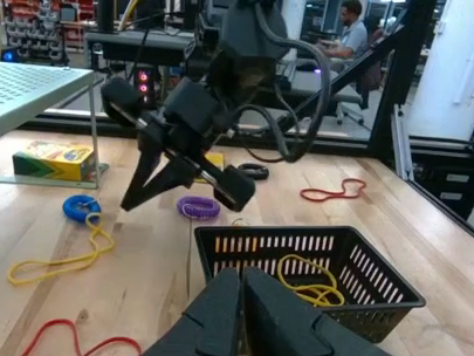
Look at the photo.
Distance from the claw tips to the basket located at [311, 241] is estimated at 11 inches.
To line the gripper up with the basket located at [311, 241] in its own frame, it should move 4 inches right and 4 inches down.
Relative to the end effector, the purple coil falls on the left.
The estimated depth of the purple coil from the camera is 19 inches.
